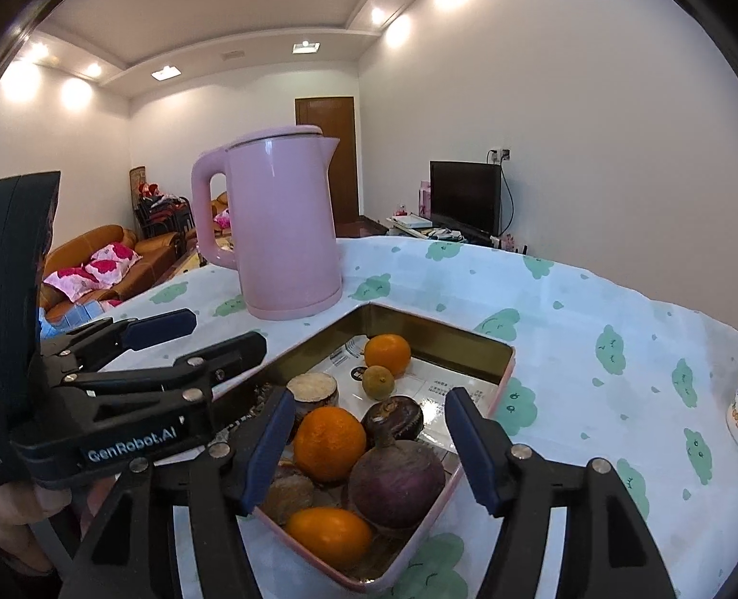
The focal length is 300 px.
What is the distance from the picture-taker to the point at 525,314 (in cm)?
31.3

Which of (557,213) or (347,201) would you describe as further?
(347,201)

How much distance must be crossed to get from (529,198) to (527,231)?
191 millimetres

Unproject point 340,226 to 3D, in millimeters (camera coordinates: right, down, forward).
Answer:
(-405, -1050, 4115)

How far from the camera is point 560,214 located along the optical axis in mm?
1229

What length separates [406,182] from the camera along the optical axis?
281.7 centimetres

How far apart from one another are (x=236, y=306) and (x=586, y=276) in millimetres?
472

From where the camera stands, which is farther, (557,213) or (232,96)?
(232,96)

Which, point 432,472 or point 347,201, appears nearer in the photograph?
point 432,472

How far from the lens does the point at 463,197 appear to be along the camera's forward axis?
1799 mm

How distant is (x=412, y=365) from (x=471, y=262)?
18.1cm

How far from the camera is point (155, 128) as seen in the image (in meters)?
2.862

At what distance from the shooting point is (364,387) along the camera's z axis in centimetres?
22.4

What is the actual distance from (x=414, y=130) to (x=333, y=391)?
2833 mm

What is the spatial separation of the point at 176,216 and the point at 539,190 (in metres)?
3.800

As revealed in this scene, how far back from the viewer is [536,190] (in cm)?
134.8

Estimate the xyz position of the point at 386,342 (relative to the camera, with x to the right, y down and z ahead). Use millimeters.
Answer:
(15, 35, 243)

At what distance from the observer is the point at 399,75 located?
2402mm

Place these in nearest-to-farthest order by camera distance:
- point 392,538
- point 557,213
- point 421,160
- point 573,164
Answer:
1. point 392,538
2. point 573,164
3. point 557,213
4. point 421,160

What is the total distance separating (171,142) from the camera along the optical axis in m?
3.042

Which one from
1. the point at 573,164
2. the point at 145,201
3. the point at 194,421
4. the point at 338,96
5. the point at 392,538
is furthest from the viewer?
the point at 338,96

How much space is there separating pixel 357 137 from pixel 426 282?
4.241 m

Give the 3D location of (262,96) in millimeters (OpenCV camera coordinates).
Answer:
(-1494, -2911, 3241)
